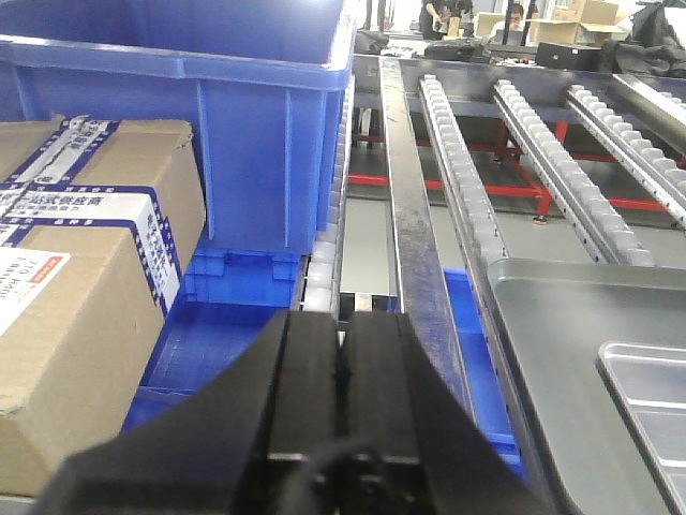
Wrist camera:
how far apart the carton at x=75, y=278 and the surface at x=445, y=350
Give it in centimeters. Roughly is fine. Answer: Around 25cm.
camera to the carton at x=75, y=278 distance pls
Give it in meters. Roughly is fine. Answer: About 0.24m.
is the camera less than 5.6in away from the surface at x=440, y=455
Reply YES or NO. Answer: YES
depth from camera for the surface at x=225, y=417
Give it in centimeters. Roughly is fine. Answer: I'd estimate 7cm.
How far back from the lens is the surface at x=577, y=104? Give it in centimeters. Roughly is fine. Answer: About 106cm.
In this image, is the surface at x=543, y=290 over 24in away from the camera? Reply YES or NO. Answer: NO
